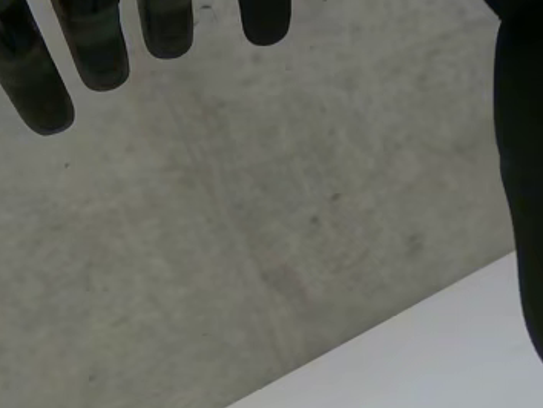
In the real scene, point 391,105 and the grey wall located at 102,327 are separated by 44.1 centimetres, point to point.
Along the camera's viewing axis, the grey wall located at 102,327 is 64.5 centimetres out.
Ranking point 83,398 and point 385,148 by depth, the farther comes out as point 385,148.
